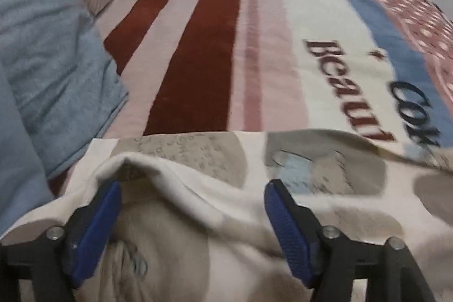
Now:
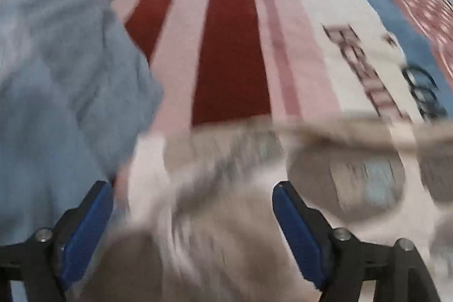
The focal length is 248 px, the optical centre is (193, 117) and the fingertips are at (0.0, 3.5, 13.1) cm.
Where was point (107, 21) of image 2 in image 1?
[82, 26]
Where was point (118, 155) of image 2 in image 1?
[73, 151]
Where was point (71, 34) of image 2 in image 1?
[44, 34]
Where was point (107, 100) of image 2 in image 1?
[71, 98]
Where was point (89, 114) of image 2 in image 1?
[54, 109]
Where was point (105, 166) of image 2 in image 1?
[60, 159]
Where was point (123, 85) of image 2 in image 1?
[87, 85]
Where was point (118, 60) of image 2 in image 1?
[86, 62]
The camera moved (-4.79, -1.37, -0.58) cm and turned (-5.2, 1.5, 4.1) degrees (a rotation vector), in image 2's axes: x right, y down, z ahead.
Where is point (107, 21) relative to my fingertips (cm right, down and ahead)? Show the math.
Match in image 1: (82, 26)
Lens distortion: too large to triangulate
Estimated depth ≈ 24.0 cm
Right of the camera ≈ -9.3 cm
Down from the camera ≈ -10.4 cm
Offset = (right, down, depth) - fingertips = (-9.3, -10.4, 24.0) - (0.0, 3.5, 13.1) = (-9.3, -13.9, 10.9) cm
Would closing now pinch that exact spot? no
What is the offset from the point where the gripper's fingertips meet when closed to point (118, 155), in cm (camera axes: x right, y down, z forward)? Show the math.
Match in image 1: (73, 151)
Lens distortion: too large to triangulate
Estimated depth ≈ 21.6 cm
Right of the camera ≈ -6.8 cm
Down from the camera ≈ 3.4 cm
Offset = (right, down, depth) - fingertips = (-6.8, 3.4, 21.6) - (0.0, 3.5, 13.1) = (-6.8, -0.1, 8.5) cm
Would closing now pinch that exact spot? no
